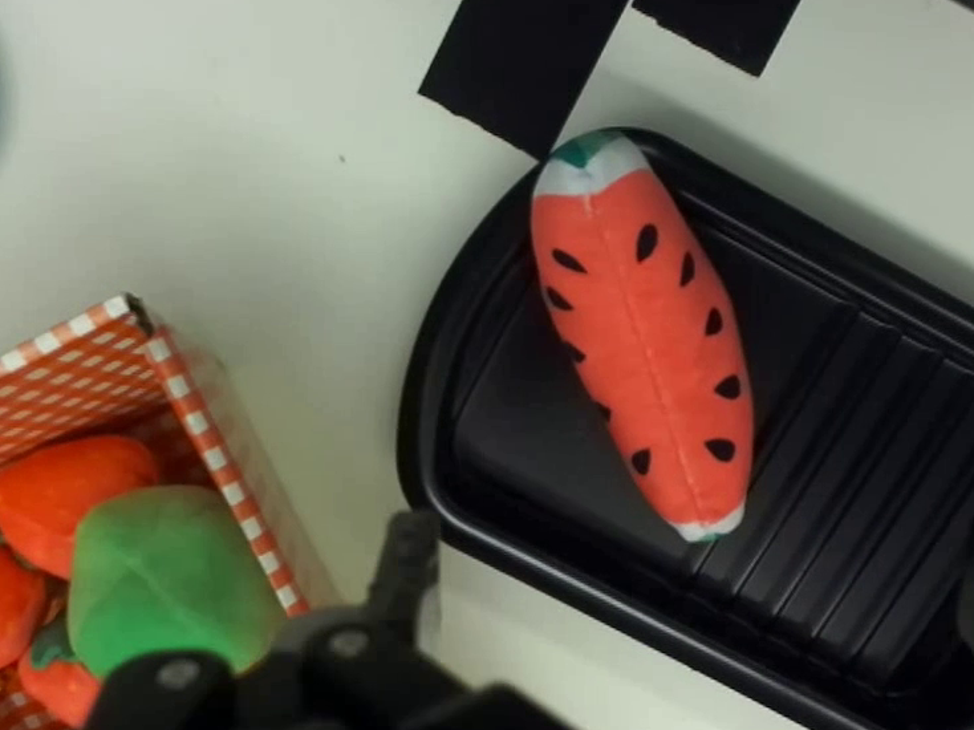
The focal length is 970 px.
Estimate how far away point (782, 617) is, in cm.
36.3
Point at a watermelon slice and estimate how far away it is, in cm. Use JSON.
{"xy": [630, 287], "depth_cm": 28.5}
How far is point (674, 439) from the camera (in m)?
0.305
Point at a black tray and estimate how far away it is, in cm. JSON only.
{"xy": [932, 422], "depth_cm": 34.7}
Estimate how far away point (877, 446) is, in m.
0.351
